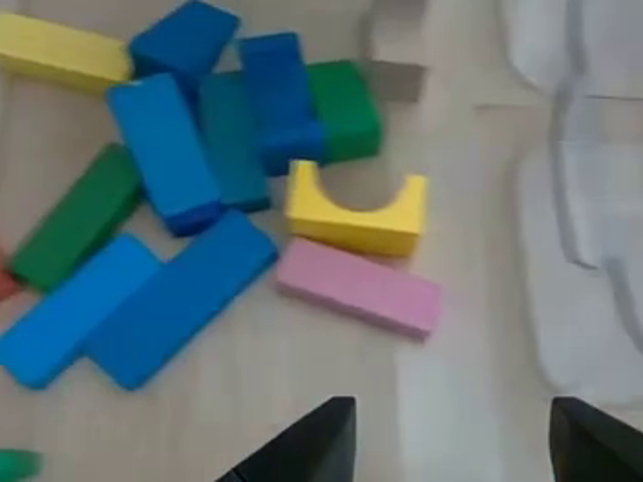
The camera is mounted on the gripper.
1.2 cm of clearance, enough for the green block near <95, 205>? Format: JSON
Answer: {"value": false}
If you measured the green block near <95, 205> with a tape, what would you get along its longest side? Give it in cm. No need to be exact. Format: JSON
Answer: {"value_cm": 7}
Work out how long the long blue block near <39, 347> is. Give it in cm. No need to be exact. Format: JSON
Answer: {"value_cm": 8}
Looking at this photo, what's the depth of the yellow block near <377, 232>? Give it in cm. No need to be exact. Format: JSON
Answer: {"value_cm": 27}
depth from camera for the green block near <95, 205>
Give it in cm. No need to be exact. Format: JSON
Answer: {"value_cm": 27}
The long blue block near <39, 347> and the green block near <95, 205>: distance? Give it in cm. No need to be exact. Format: JSON
Answer: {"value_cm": 7}
